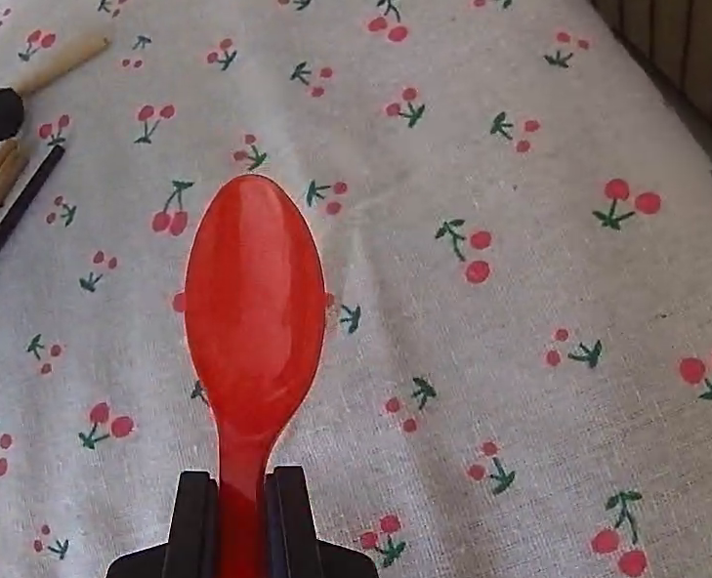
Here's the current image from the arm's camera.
<question>How much extra depth does the surface at (x=5, y=290) have over the surface at (x=481, y=334)?</question>
<answer>Depth difference is 48 millimeters.</answer>
<question>Looking at this photo, would you say the red plastic spoon seen at (x=254, y=294) is nearer to the camera than the surface at (x=128, y=117)? Answer yes or no.</question>
<answer>Yes</answer>
<question>I want to know how far the surface at (x=149, y=448) is from the camera.</question>
<answer>It's 192 millimeters away.</answer>
<question>How far away from the viewer does the surface at (x=703, y=250) sit?</question>
<answer>It's roughly 164 millimeters from the lens.</answer>
